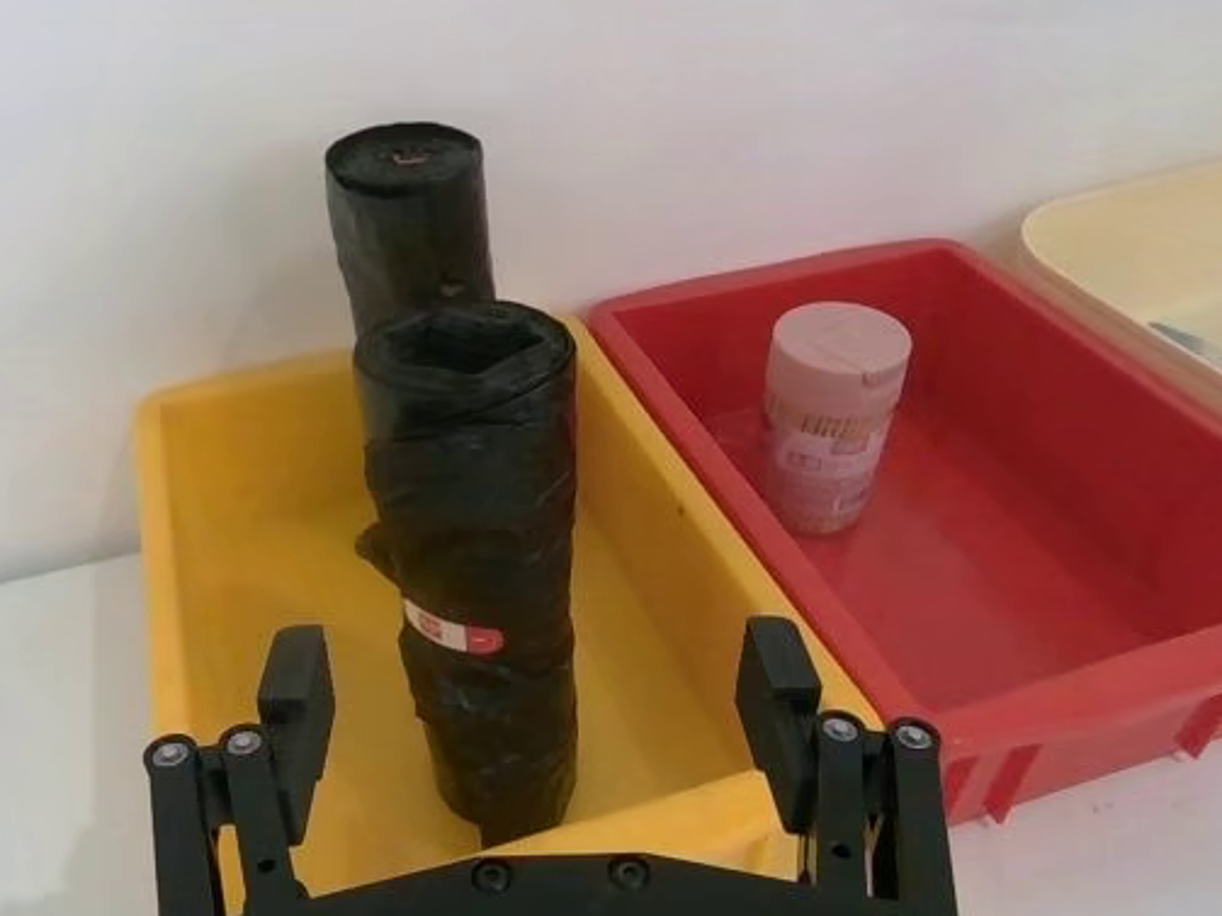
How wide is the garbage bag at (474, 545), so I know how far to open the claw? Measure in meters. 0.044 m.
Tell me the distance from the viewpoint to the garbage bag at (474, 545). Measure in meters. 0.219 m.
